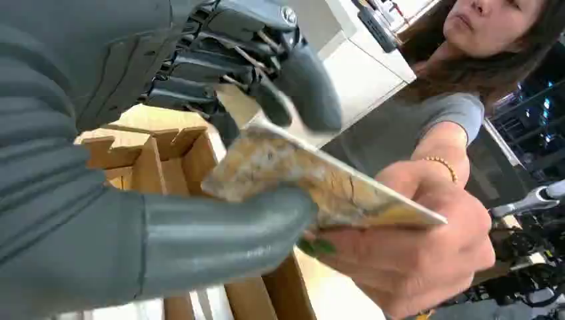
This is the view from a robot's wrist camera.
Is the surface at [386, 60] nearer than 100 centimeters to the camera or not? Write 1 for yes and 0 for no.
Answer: 1
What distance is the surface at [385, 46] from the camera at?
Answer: ~39.1 centimeters
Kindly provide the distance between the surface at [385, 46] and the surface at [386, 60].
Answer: ~3.7 centimeters
